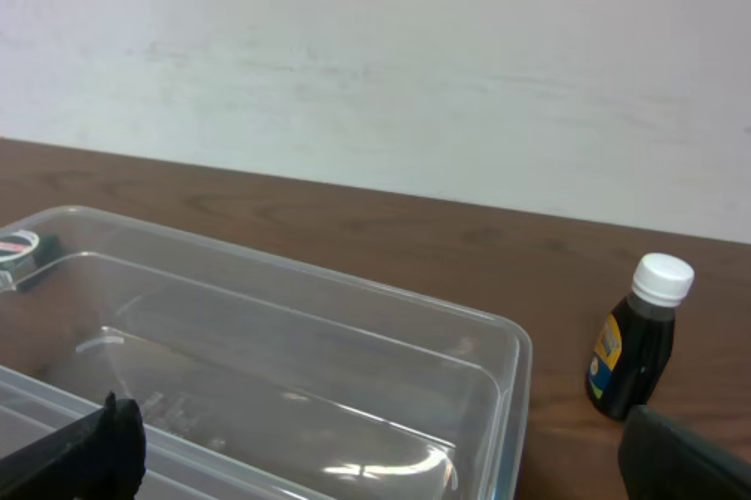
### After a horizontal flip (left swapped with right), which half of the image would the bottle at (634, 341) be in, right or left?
left

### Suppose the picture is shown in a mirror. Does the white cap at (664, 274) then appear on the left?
yes

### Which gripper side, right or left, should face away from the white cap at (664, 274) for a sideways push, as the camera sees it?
left

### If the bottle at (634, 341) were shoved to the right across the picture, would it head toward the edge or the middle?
the edge

